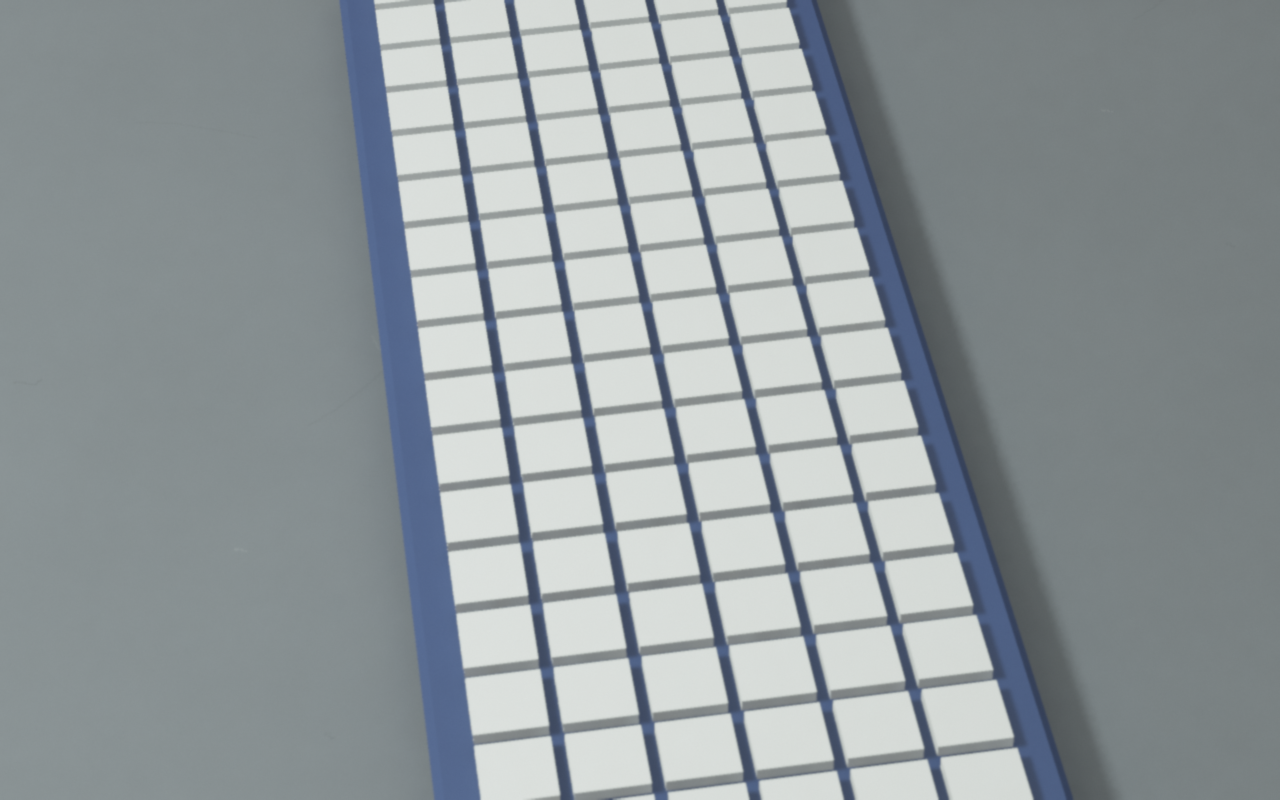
distance camera the keyboard located at [670, 419]
Use centimeters. Digits only. 69.8
distance camera the surface at [835, 702]
Use centimeters. Digits only. 62.9
distance camera the surface at [745, 534]
Use centimeters. Digits only. 66.6
distance camera the surface at [636, 339]
Use centimeters. Digits only. 71.5
